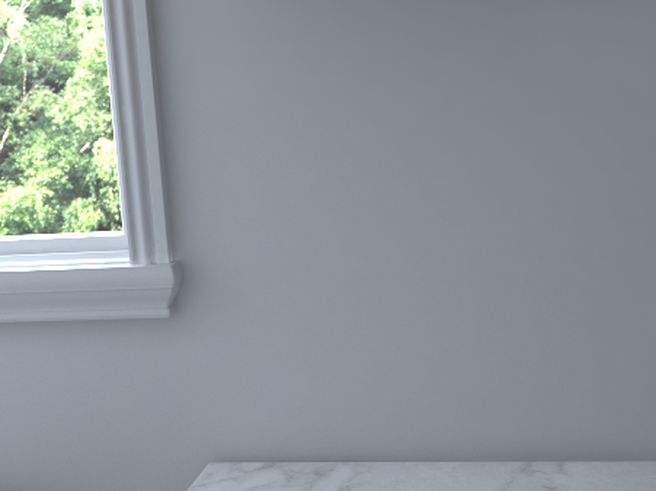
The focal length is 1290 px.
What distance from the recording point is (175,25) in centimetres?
220

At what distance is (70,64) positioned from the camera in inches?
562

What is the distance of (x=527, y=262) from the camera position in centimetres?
216

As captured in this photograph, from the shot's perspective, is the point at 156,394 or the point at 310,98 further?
the point at 156,394

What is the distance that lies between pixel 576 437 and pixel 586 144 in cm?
50

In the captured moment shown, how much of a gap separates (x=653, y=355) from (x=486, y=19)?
0.62 metres

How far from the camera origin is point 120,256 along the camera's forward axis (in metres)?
2.31

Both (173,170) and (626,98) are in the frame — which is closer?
(626,98)

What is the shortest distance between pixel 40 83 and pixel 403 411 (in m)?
12.6

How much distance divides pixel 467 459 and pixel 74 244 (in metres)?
0.80

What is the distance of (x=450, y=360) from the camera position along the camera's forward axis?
221cm

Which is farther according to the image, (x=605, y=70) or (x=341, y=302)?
(x=341, y=302)

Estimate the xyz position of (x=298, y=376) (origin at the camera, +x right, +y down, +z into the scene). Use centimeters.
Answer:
(-5, 23, 226)

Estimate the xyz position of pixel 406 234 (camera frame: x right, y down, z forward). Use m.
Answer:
(0.13, -0.02, 2.19)

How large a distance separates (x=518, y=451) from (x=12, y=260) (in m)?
0.97

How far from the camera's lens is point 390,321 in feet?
7.28

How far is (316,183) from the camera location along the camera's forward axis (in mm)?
2198

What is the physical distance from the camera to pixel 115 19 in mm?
2193

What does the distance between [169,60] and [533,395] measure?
844 mm

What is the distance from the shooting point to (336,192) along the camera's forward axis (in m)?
2.20

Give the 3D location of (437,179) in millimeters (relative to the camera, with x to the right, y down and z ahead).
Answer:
(182, -111, 2162)
